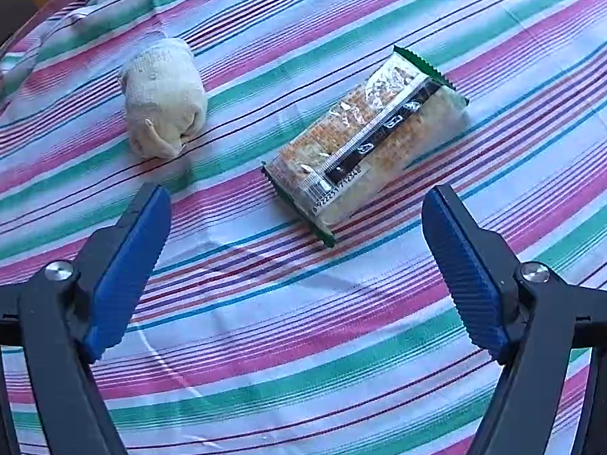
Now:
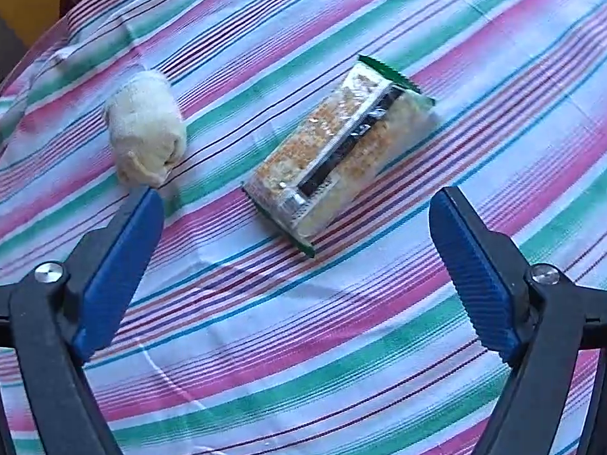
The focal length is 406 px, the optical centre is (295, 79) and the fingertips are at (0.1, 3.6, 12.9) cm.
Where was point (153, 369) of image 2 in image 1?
[147, 350]
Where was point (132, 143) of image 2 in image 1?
[150, 111]
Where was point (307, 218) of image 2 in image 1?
[333, 206]
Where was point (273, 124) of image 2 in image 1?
[299, 107]
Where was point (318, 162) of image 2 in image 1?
[348, 149]
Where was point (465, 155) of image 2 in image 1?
[493, 158]
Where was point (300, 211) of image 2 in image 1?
[326, 197]
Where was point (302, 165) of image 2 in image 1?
[331, 151]
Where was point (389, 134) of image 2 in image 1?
[422, 129]
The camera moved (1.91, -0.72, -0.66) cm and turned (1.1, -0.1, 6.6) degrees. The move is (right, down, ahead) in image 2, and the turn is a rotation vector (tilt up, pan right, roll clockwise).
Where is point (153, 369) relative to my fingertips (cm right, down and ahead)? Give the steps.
Same point in image 1: (147, 350)
Lens distortion: too large to triangulate
Depth ≈ 17.9 cm
Right of the camera ≈ -8.2 cm
Down from the camera ≈ 16.7 cm
Offset = (right, down, depth) - fingertips = (-8.2, 16.7, 17.9) - (0.1, 3.6, 12.9) = (-8.3, 13.1, 5.0) cm
Between the fingers? no
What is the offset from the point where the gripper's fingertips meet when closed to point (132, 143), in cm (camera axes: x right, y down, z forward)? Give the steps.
Same point in image 1: (150, 111)
Lens distortion: too large to triangulate
Depth ≈ 23.4 cm
Right of the camera ≈ -10.1 cm
Down from the camera ≈ 4.0 cm
Offset = (right, down, depth) - fingertips = (-10.1, 4.0, 23.4) - (0.1, 3.6, 12.9) = (-10.2, 0.4, 10.5) cm
Between the fingers? no
